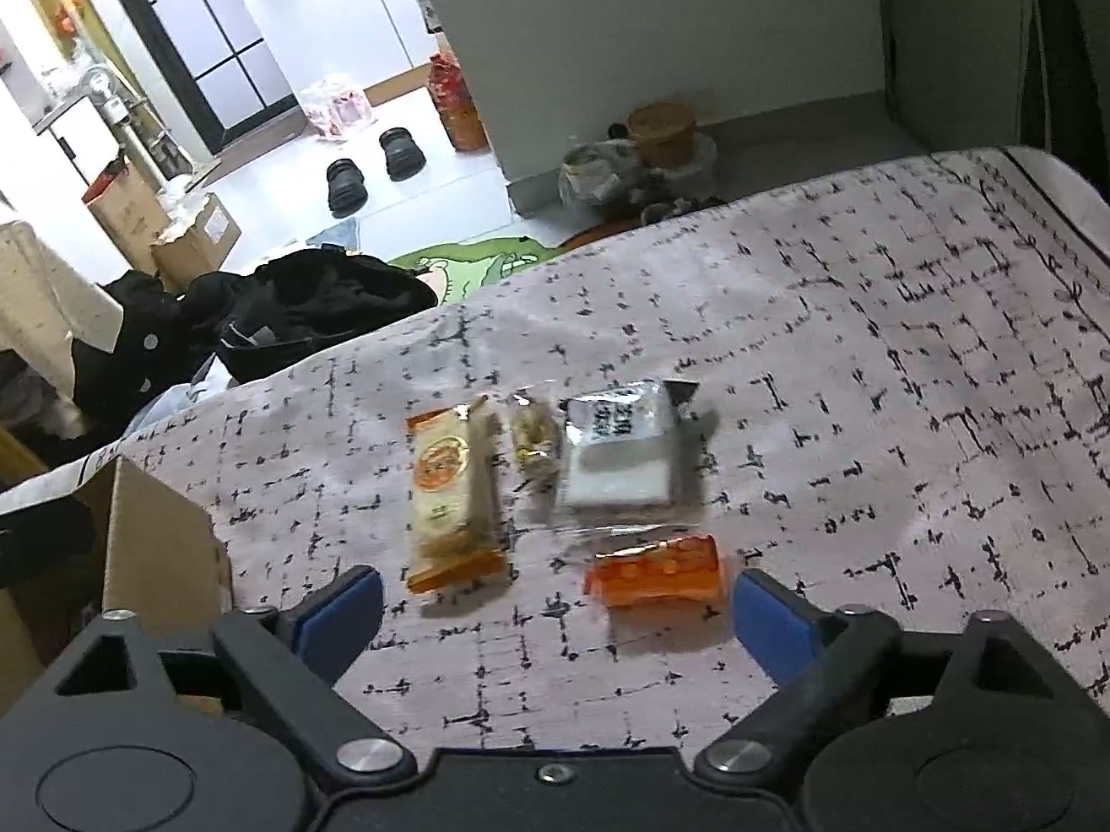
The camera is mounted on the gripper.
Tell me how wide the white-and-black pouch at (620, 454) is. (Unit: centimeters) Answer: 5.9 cm.
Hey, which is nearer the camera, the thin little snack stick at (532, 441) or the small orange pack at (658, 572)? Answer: The small orange pack.
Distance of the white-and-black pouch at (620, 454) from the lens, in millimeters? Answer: 276 mm.
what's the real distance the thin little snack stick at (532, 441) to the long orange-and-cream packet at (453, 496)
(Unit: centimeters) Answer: 4.6 cm.
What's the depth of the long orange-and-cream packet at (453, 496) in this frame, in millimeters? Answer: 293 mm.
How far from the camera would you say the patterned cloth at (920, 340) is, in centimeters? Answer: 26.9 cm.
